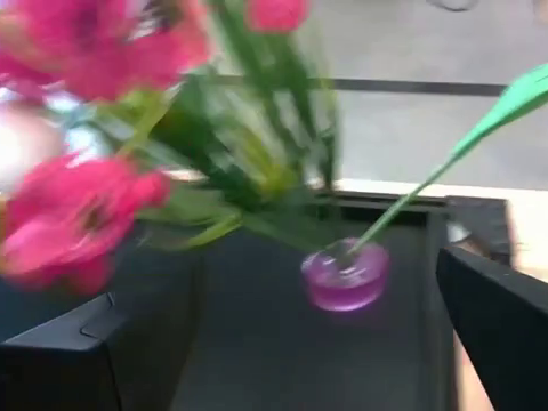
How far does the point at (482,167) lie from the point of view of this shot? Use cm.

Approx. 136.2 centimetres.

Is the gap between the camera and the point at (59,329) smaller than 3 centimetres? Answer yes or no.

No.

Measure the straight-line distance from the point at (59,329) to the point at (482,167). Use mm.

Approx. 1552 millimetres.

